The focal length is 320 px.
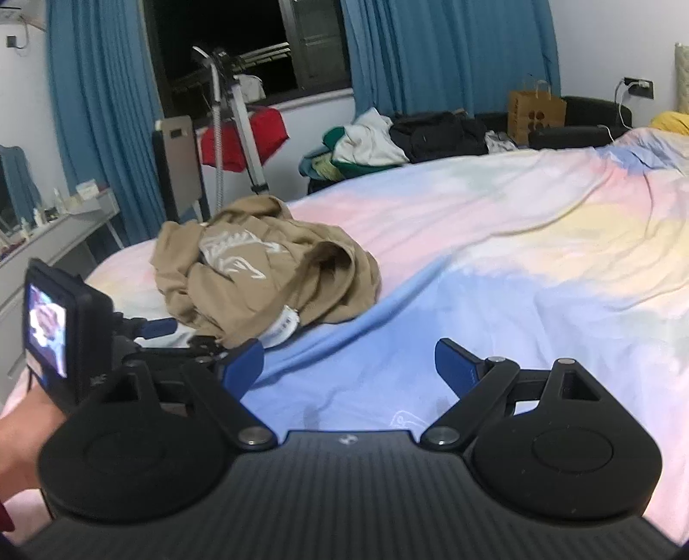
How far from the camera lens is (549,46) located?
1272mm

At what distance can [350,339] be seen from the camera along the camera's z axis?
0.933 feet

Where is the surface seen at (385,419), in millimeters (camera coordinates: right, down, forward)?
(25, 107, 211)

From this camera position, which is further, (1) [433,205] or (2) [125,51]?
(2) [125,51]

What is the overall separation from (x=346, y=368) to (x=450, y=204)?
329 mm

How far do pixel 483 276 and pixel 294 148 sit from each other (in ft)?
5.129

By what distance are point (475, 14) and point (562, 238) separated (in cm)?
166.1

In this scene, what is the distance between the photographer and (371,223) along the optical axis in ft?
1.543

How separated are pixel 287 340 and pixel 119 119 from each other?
6.618 ft

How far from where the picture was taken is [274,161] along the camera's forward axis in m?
1.675

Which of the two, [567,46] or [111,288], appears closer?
[111,288]

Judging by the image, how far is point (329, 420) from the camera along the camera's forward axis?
21.8 cm

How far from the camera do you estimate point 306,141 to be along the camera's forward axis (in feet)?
5.401

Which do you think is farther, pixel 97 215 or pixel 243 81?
pixel 243 81

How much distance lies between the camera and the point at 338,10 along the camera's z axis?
1.404 metres

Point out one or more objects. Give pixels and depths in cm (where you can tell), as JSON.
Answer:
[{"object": "tripod", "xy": [241, 116], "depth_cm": 104.5}, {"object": "paper bag", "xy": [536, 112], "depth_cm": 129.2}, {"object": "cluttered white desk", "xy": [56, 232]}, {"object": "red cloth", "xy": [269, 134], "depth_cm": 127.2}, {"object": "pastel bedspread", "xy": [495, 224], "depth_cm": 40.7}, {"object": "dark window", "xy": [224, 38]}]

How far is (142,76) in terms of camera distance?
1.319m

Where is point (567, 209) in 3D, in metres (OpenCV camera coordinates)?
(0.333, -0.094, 0.403)
